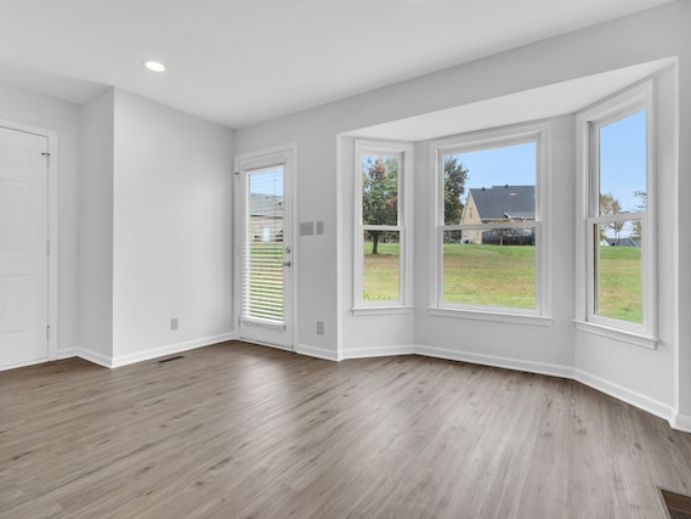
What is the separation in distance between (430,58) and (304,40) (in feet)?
3.37

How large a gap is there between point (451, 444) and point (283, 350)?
2.48 metres

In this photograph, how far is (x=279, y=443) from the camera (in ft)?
7.24

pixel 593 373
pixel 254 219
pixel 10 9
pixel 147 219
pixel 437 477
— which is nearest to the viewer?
pixel 437 477

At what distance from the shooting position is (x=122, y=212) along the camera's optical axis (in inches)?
144

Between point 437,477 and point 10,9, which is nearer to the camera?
point 437,477

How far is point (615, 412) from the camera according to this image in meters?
2.69

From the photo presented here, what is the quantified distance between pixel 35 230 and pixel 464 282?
4.25m

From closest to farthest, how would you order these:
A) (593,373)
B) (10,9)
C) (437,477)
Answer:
(437,477), (10,9), (593,373)

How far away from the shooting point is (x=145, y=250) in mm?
3875

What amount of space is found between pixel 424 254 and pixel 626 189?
180 centimetres

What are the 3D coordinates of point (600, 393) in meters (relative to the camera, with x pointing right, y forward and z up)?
(1.98, 3.05, -1.04)

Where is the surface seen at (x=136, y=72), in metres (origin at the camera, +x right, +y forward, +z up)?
(-1.80, 3.29, 1.61)

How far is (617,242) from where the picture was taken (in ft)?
10.1

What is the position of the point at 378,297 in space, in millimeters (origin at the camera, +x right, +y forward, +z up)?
(351, 4186, -408)

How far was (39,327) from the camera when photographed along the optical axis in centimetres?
369

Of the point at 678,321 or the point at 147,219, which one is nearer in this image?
the point at 678,321

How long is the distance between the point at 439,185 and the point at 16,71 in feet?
13.1

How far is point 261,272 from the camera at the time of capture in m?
4.62

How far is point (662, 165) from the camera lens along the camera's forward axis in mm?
2639

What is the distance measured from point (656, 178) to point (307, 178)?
2953 millimetres

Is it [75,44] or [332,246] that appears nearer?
[75,44]

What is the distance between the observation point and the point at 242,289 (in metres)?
4.77
